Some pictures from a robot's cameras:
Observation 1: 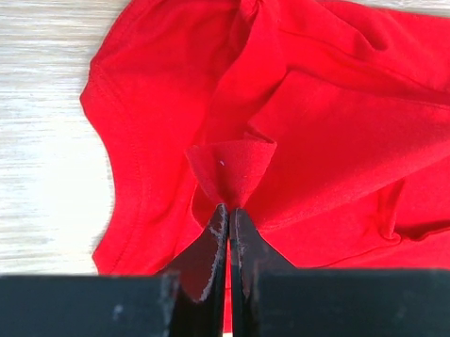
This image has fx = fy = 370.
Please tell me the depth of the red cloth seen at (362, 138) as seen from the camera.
0.267 m
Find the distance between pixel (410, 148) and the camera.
0.271 m
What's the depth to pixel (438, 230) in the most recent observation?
0.316 m
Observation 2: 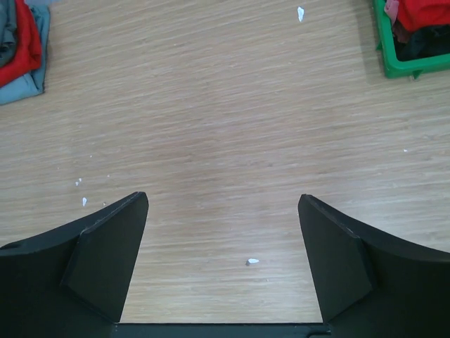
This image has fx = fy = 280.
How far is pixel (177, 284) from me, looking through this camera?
0.465 m
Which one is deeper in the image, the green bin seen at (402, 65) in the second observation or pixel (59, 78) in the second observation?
Pixel (59, 78) in the second observation
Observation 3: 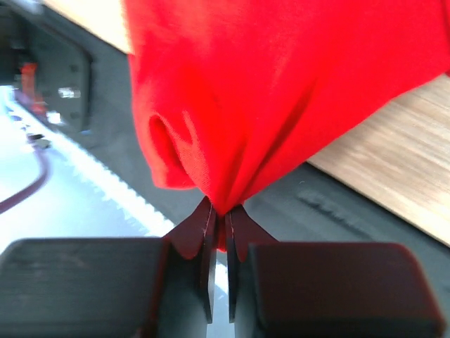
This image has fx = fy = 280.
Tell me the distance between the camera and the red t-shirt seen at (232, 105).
0.136 m
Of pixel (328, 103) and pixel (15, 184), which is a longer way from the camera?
Pixel (15, 184)
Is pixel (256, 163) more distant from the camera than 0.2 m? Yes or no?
No
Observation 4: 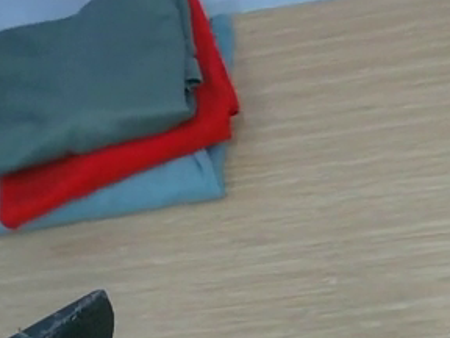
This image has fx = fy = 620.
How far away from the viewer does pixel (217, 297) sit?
0.523 m
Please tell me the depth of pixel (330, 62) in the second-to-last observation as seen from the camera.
0.112 m
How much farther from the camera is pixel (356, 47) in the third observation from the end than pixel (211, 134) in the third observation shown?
0.319 m
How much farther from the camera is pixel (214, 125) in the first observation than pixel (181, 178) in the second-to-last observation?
0.112 m
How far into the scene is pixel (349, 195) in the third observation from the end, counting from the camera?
0.420 m
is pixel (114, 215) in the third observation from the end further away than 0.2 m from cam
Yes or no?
No
